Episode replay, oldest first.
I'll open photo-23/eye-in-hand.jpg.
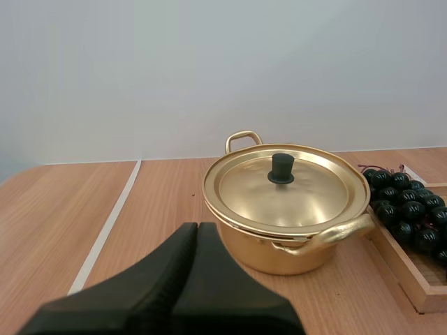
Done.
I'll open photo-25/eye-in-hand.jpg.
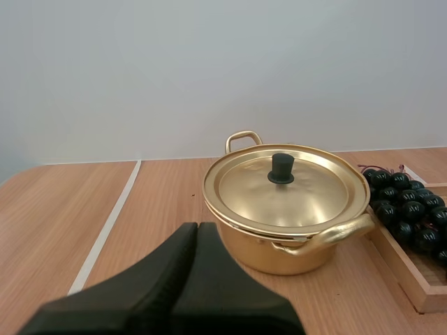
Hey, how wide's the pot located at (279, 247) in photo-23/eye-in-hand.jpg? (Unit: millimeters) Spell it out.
one hundred fifty-nine millimetres
